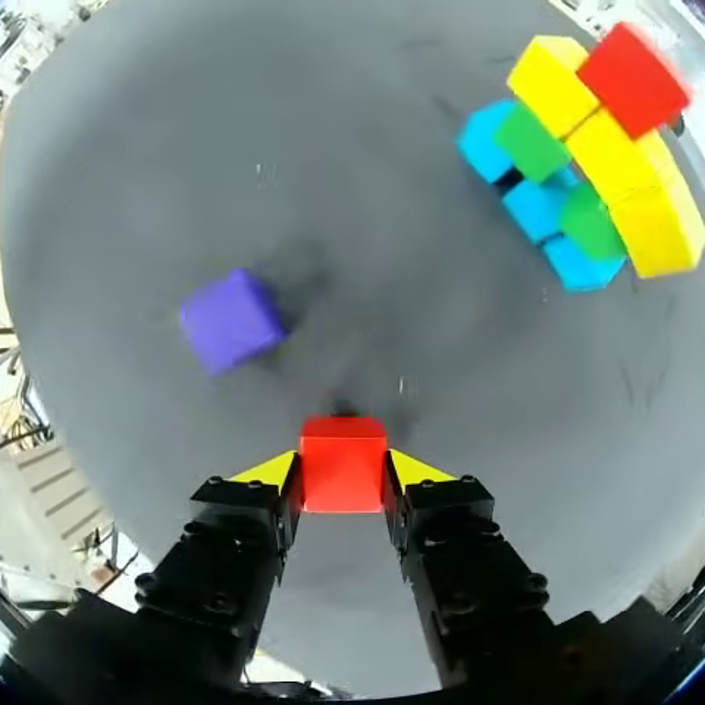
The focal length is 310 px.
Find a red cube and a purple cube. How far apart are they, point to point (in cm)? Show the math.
Red cube: pixel (341, 447), depth: about 10.0 cm
Purple cube: pixel (231, 323), depth: about 10.6 cm
Gap in the image plane: about 5.8 cm
Depth gap = 10.6 - 10.0 = 0.6 cm
Total distance = sqrt(gap in the image plane^2 + depth gap^2) = sqrt(5.8^2 + 0.6^2) = 5.8 cm
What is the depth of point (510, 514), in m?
0.15
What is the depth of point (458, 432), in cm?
14.1
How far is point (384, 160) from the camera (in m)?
0.14
